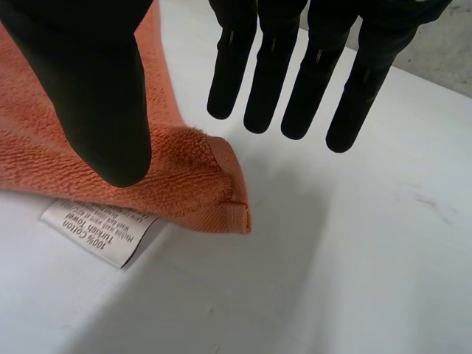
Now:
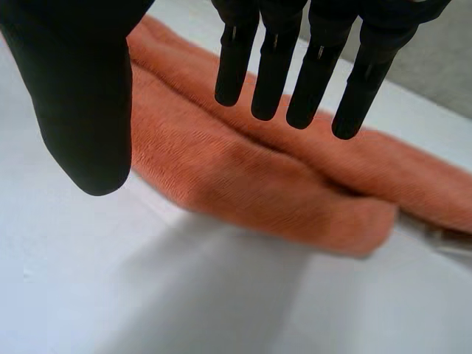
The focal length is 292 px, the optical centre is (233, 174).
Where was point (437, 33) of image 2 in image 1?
out of view
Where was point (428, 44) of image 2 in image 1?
out of view
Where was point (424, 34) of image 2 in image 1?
out of view
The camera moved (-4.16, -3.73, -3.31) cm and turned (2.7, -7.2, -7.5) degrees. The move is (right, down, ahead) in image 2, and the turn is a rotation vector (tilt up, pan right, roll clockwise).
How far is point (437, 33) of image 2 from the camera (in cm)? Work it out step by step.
Match in image 1: out of view, so can't triangulate
Depth by eye ≈ 49.1 cm
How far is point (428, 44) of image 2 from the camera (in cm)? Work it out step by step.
Match in image 1: out of view, so can't triangulate
Depth by eye ≈ 50.6 cm
